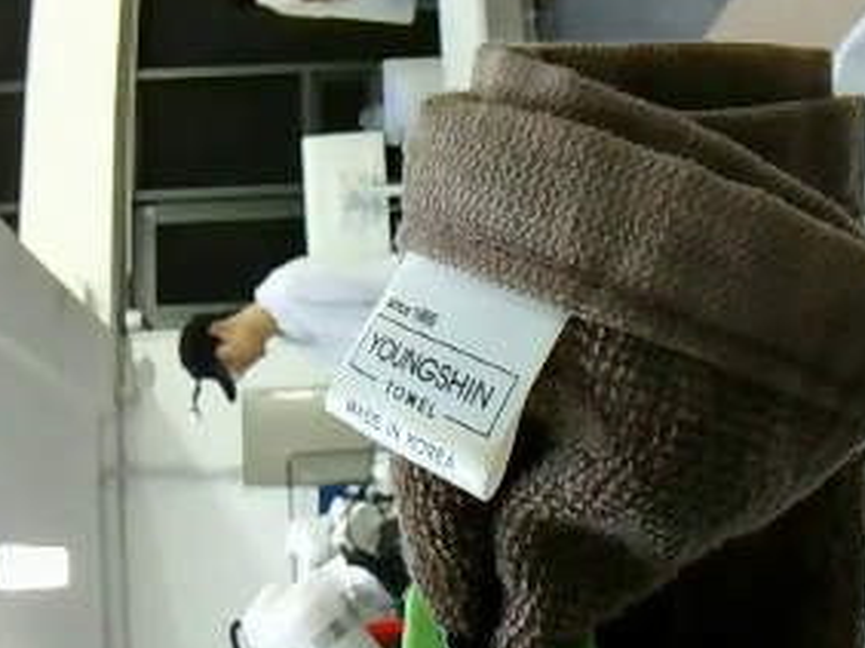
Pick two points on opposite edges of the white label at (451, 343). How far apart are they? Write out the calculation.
Actual span ~ 2.0 cm
Edges: (406, 457), (477, 280)
Apparent span = sqrt((477 - 406)**2 + (457 - 280)**2) = 191 px
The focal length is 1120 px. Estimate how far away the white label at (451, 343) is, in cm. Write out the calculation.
Depth = focal length * actual span / apparent span = 1120 * 2.0 / 191 = 11.7 cm
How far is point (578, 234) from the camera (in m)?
0.11
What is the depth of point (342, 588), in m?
1.22
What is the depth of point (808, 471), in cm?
10.9
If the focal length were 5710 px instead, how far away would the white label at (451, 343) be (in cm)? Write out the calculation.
Depth = focal length * actual span / apparent span = 5710 * 2.0 / 191 = 59.8 cm
